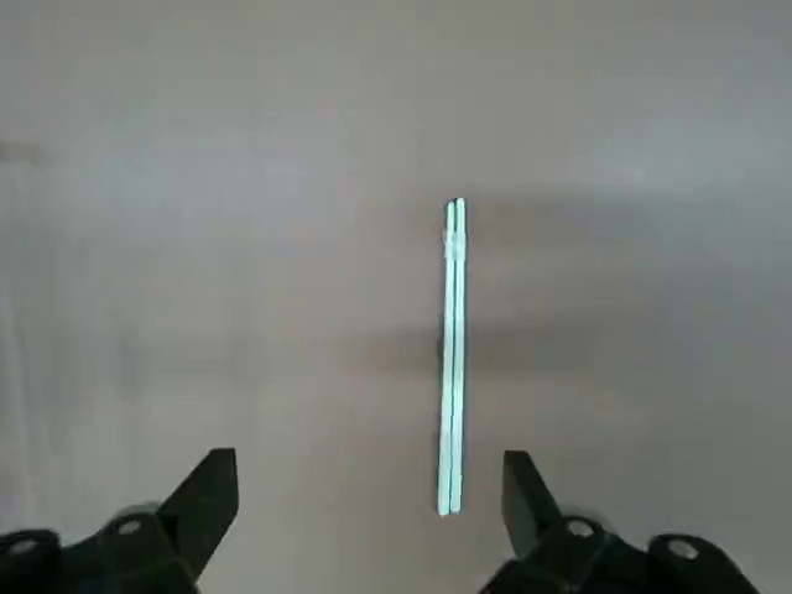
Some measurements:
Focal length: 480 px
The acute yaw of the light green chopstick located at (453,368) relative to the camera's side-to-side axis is 89 degrees.
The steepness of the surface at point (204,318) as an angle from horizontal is 0 degrees.
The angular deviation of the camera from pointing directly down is 10 degrees.
